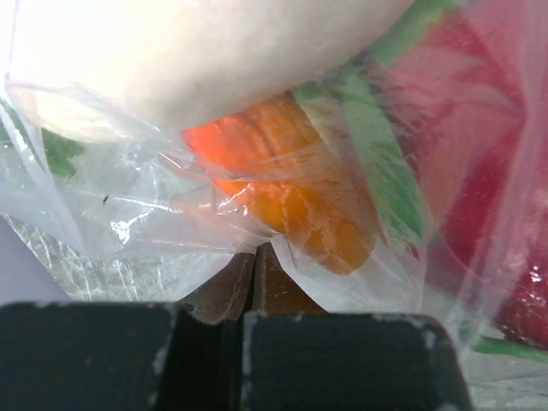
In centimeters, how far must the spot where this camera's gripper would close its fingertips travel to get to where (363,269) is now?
5.8

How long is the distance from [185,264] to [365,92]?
154 mm

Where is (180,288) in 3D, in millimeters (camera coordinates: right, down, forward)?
(-65, 57, 233)

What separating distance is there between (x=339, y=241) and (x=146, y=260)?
0.14 meters

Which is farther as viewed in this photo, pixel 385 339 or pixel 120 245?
pixel 120 245

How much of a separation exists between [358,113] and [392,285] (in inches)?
3.61

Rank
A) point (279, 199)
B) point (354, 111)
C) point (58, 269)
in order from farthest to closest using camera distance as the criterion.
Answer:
point (58, 269) > point (279, 199) > point (354, 111)

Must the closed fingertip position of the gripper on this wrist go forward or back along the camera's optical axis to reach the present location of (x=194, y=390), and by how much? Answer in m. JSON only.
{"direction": "back", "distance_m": 0.103}

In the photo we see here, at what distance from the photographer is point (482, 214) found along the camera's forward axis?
0.447ft

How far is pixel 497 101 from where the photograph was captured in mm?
118

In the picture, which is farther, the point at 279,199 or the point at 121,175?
the point at 121,175

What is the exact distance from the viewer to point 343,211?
0.16 m

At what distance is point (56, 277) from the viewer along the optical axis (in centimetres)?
28.0

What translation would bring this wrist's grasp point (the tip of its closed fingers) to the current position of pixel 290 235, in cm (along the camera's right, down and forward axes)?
(1.4, -0.5, 1.1)

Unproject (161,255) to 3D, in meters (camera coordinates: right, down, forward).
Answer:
(-0.075, 0.032, 0.225)

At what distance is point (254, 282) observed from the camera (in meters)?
0.10

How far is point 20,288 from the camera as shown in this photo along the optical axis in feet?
0.94

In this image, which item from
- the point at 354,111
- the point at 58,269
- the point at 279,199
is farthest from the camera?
the point at 58,269

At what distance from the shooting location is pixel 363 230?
159 mm

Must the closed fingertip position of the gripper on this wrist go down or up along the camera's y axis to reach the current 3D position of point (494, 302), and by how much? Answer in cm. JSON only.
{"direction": "down", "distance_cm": 2.7}

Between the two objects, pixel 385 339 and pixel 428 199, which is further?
pixel 428 199

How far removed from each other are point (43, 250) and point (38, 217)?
3.6 cm

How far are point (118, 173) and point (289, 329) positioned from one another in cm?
19.4

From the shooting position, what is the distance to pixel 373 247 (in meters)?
0.16

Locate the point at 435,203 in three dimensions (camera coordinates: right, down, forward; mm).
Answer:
(69, -2, 142)

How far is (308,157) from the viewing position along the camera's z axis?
14.7 centimetres

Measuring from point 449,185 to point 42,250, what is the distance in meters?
0.29
